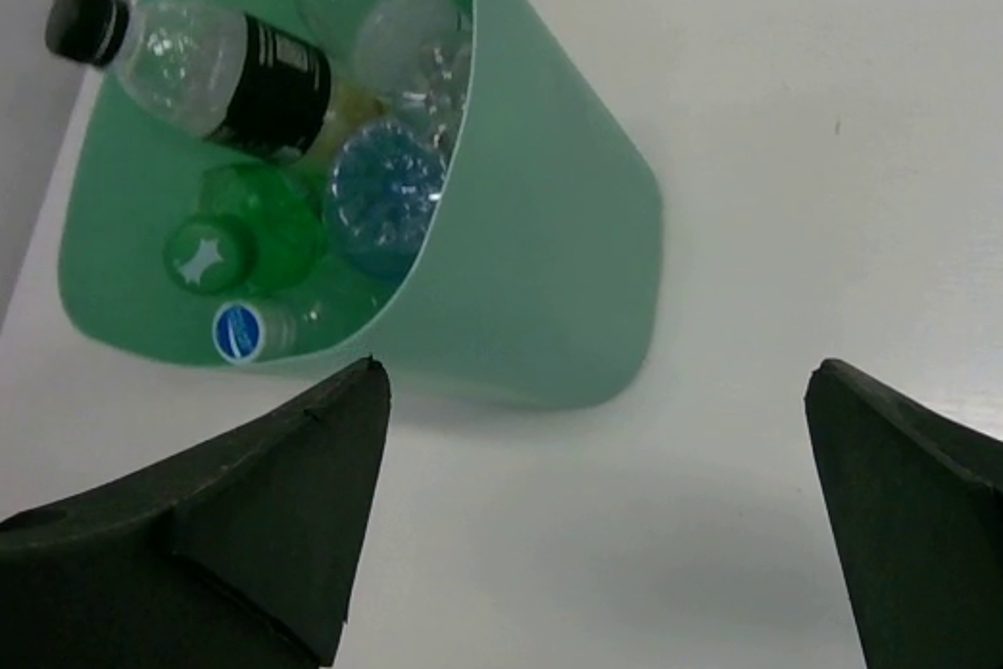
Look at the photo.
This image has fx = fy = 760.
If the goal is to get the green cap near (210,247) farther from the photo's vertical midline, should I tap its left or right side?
right
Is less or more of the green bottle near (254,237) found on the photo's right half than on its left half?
less
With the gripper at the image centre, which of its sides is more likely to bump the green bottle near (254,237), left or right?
left
